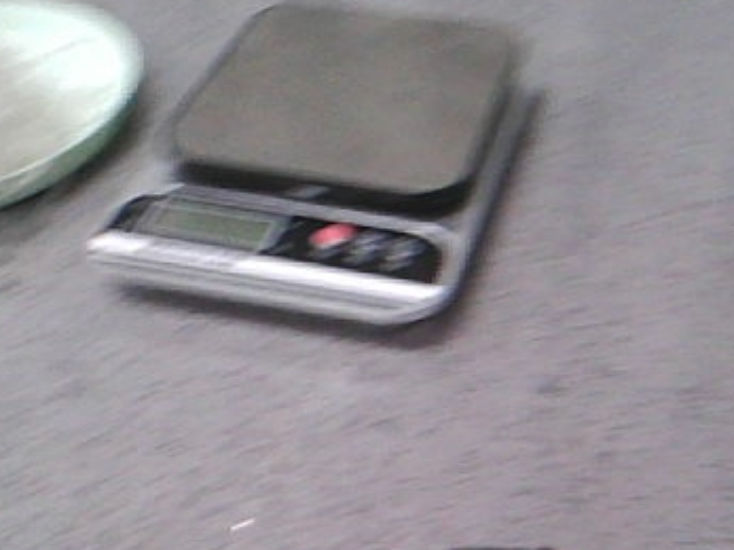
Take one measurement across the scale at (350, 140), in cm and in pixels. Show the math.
Physical size ~ 14.3 cm
Edge pixels: (171, 132), (501, 185)
Apparent size = sqrt((501 - 171)**2 + (185 - 132)**2) = 334 px
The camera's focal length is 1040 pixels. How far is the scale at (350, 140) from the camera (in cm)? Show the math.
Depth = focal length * physical size / apparent size = 1040 * 14.3 / 334 = 44.5 cm
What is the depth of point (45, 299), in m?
0.424
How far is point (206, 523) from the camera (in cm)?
34.2
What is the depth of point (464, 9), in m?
0.607
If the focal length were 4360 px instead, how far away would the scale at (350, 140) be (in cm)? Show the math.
Depth = focal length * physical size / apparent size = 4360 * 14.3 / 334 = 186.7 cm
